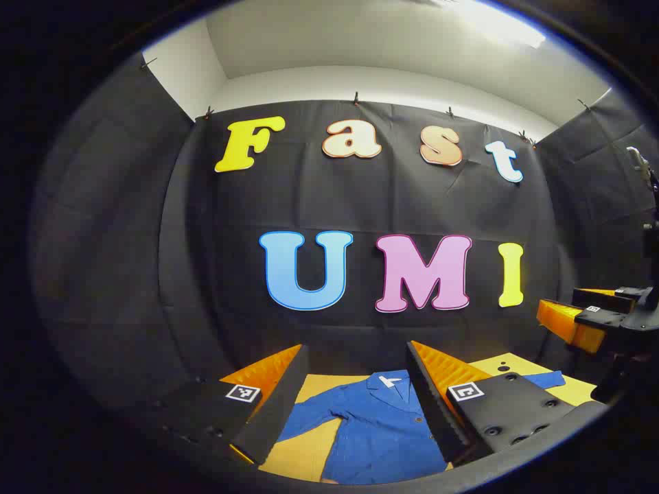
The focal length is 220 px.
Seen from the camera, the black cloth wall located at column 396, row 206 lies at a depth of 0.759 m.
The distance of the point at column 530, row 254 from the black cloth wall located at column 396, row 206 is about 0.706 m.
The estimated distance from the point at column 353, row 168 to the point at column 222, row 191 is 0.540 m.
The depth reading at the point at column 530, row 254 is 0.690 m.
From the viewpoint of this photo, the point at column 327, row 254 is 0.761 m away.
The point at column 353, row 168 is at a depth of 0.783 m.
